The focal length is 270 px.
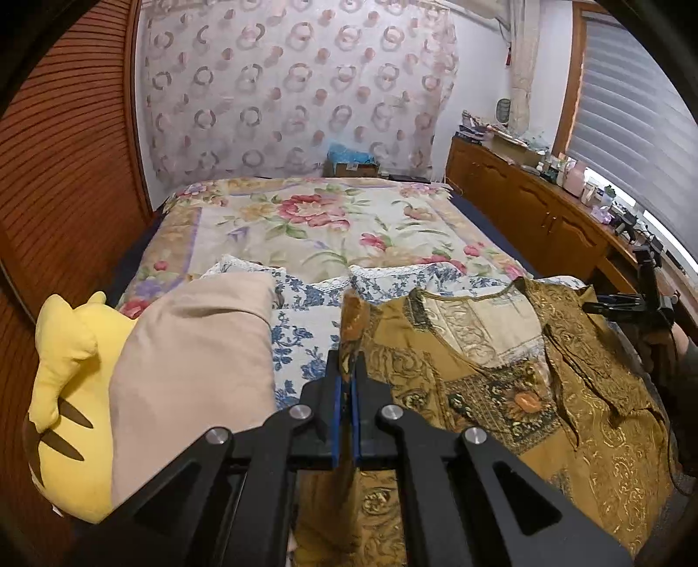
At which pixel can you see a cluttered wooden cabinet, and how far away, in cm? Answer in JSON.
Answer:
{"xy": [545, 205], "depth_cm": 118.9}

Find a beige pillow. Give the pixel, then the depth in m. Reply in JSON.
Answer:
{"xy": [188, 362], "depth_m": 0.166}

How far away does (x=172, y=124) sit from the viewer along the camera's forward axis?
1.29m

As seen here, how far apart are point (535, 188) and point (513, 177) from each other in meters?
0.20

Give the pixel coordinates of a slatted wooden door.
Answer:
[66, 175]

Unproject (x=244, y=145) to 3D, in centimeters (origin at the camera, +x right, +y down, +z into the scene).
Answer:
(-70.3, -100.9, 157.4)

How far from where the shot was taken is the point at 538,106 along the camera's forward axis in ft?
4.25

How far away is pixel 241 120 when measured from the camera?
56.96 inches

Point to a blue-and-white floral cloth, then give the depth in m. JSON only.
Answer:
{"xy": [301, 336], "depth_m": 0.240}

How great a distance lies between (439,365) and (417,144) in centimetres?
207.7

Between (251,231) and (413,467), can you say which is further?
(251,231)

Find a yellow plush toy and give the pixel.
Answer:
[66, 371]

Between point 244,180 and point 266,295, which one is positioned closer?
point 266,295

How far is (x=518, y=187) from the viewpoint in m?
1.37

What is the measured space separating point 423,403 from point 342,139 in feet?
6.38

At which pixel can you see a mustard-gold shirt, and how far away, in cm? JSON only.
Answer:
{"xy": [524, 393], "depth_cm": 20.7}

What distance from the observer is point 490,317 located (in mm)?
282

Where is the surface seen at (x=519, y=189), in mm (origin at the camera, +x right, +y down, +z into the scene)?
(1104, -643, 1364)

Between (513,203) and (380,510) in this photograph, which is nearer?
(380,510)

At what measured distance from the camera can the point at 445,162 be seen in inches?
80.71

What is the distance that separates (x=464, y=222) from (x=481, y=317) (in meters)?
0.97

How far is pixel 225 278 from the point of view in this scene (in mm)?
233

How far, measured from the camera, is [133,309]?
0.46m
